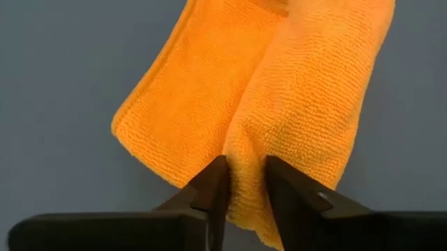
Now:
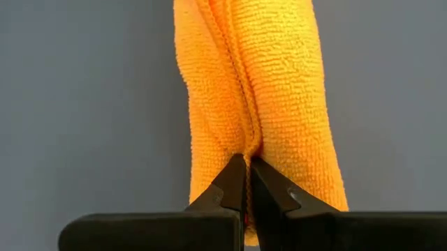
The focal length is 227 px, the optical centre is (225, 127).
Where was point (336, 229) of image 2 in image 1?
on the gripper
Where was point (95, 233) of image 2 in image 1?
on the gripper
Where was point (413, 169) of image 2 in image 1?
out of view
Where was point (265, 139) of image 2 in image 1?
moved
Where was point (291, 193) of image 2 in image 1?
on the gripper
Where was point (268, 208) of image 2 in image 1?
on the gripper
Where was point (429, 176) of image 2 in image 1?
out of view
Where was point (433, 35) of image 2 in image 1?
out of view
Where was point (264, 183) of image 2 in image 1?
on the gripper
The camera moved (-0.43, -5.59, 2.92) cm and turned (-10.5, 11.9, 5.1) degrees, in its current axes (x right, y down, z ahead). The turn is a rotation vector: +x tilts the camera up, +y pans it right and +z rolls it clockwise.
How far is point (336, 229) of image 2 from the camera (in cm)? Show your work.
In image 1: it moves with the camera, so can't triangulate
Estimated depth ≈ 3.6 cm
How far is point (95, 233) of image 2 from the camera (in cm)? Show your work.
In image 1: it moves with the camera, so can't triangulate
Estimated depth ≈ 3.6 cm
